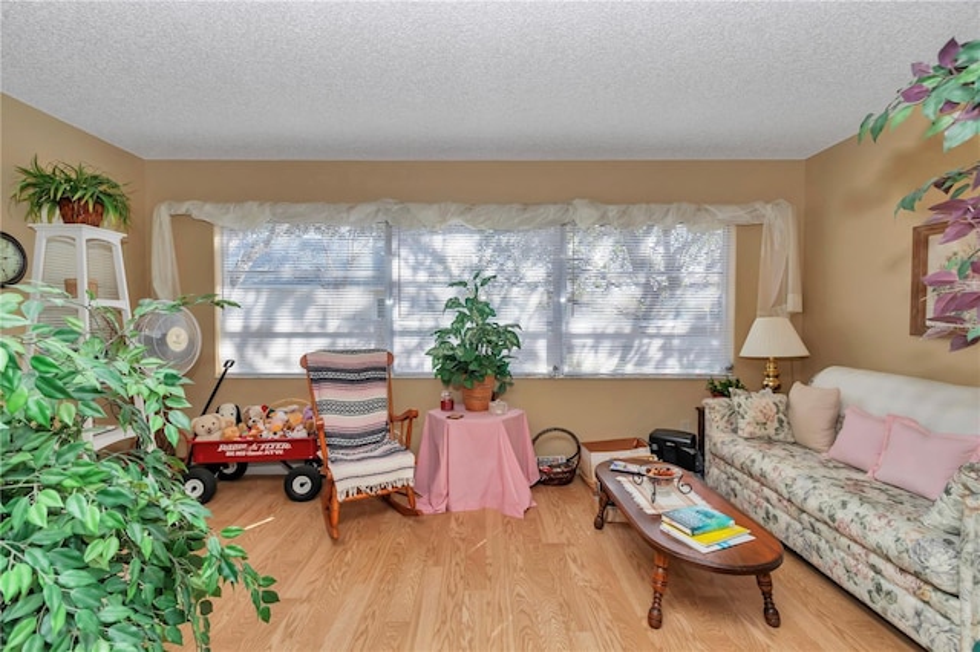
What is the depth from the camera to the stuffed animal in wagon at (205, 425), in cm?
352.0
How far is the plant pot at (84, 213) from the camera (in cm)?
281.6
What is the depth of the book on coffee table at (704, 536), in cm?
210.5
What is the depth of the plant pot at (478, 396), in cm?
360.4
